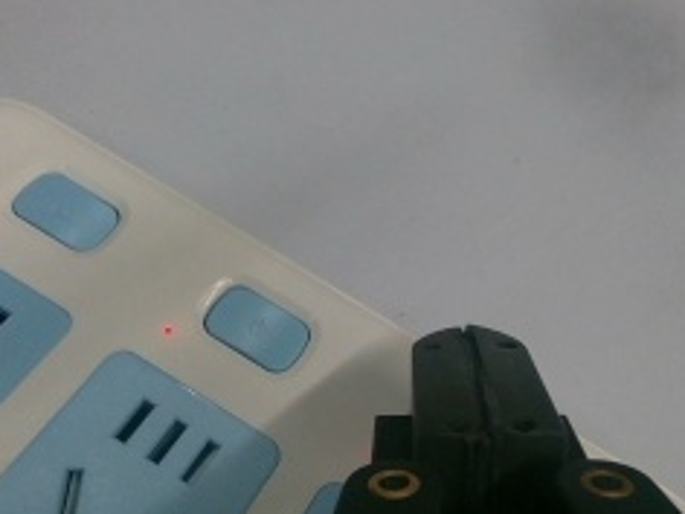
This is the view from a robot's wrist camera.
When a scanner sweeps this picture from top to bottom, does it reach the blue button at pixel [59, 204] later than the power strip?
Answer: no
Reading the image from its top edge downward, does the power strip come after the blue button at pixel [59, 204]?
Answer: yes
